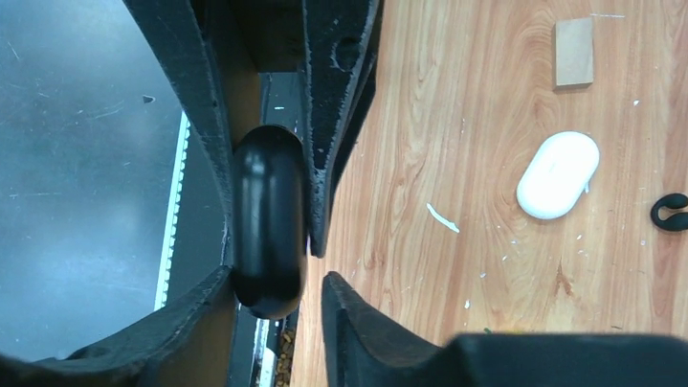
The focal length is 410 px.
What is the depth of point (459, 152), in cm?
33.5
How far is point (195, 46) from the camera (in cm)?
11.7
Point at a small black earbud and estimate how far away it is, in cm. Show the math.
Location: (681, 220)
Opposite edges: (664, 196), (679, 231)
Size in the image = √((679 − 664)² + (231 − 196)²) = 38 px
True size ≈ 2.6 cm
Depth = focal length × true size / size in the image = 410 × 2.6 / 38 = 28.1 cm
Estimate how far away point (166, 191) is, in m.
0.407
